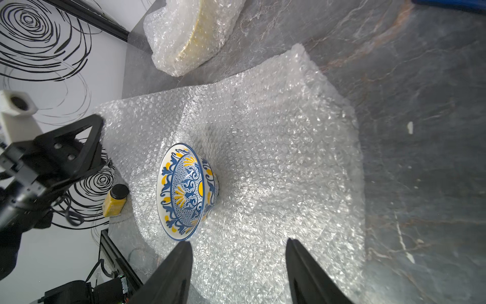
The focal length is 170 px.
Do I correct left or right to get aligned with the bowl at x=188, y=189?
The bowl at x=188, y=189? left.
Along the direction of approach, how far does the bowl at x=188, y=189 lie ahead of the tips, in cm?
Looks like 14.8 centimetres.
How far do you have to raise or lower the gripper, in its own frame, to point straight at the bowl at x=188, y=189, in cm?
It's 7.9 centimetres down in the gripper's frame.
